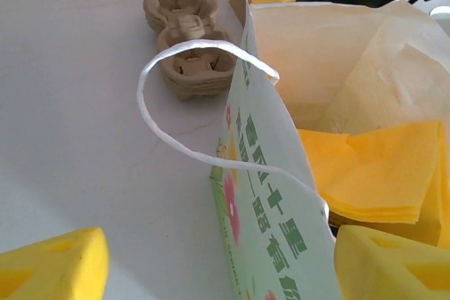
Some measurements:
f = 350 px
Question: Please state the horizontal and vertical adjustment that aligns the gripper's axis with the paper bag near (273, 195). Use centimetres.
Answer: right 3.0 centimetres; down 5.4 centimetres

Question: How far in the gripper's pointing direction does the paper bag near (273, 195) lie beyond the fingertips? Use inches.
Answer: approx. 3.5 inches

